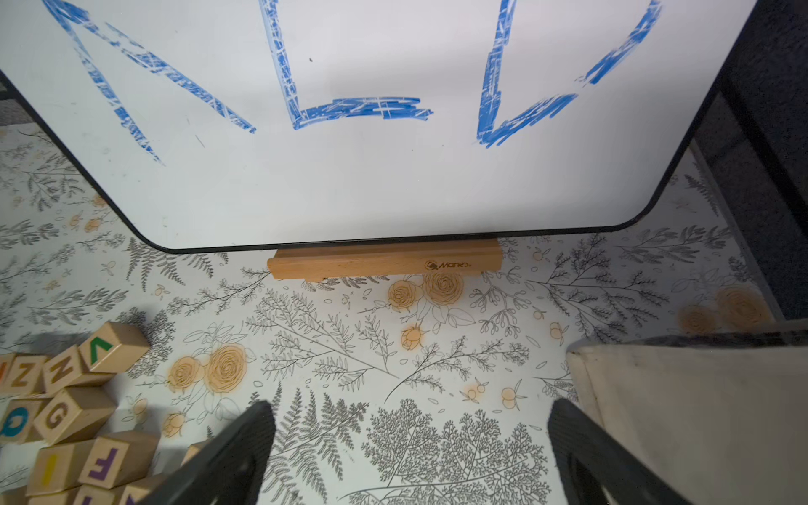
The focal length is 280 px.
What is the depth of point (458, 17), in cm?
14.6
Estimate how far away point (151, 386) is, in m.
0.262
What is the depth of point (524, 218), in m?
0.225
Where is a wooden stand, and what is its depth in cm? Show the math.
Position in the image: (458, 256)
Opposite edges: (268, 267), (501, 255)
Size in pixels = sqrt((501 - 268)**2 + (267 - 255)**2) = 233 px
True size ~ 18.9 cm
Depth = focal length * true size / size in pixels = 280 * 18.9 / 233 = 22.7 cm
